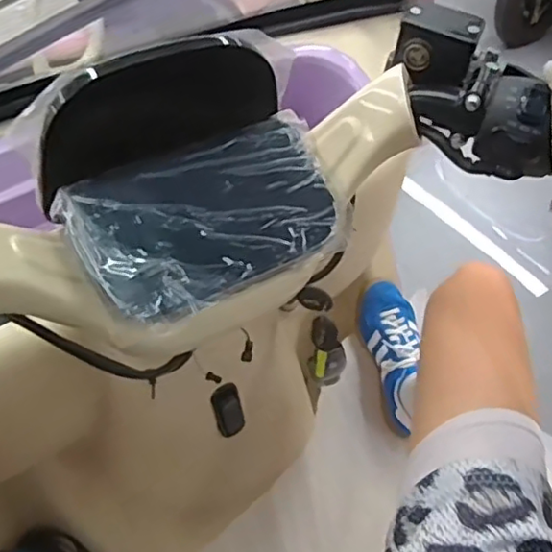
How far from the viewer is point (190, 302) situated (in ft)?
1.271

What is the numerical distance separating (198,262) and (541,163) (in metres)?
0.236

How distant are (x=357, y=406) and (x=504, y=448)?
0.535 m

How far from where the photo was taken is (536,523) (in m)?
0.432

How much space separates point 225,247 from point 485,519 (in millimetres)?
280

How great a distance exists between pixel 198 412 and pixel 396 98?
1.239 ft

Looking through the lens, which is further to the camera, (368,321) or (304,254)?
(368,321)

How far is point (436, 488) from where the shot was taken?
0.479 m

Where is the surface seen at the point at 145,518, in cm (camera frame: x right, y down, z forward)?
(-15.8, 29.5, 73.3)

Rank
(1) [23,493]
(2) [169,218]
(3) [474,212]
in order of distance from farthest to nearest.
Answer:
(3) [474,212]
(1) [23,493]
(2) [169,218]

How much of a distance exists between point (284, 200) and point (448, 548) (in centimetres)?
28.5

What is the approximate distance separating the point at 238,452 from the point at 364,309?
37.9 centimetres

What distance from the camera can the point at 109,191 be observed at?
0.407m

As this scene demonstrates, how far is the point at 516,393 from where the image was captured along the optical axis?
52.5cm

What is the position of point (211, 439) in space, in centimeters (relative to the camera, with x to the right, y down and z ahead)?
(-7.0, 18.0, 66.6)

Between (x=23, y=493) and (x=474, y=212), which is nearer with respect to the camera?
(x=23, y=493)

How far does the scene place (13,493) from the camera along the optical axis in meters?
0.934

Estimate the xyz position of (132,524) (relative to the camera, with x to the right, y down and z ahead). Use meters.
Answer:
(-0.175, 0.304, 0.738)

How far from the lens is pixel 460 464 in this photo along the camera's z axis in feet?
1.562

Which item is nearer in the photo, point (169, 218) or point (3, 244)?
point (3, 244)

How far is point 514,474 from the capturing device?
460mm

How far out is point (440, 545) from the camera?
442 mm

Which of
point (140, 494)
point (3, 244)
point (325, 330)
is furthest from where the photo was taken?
point (140, 494)
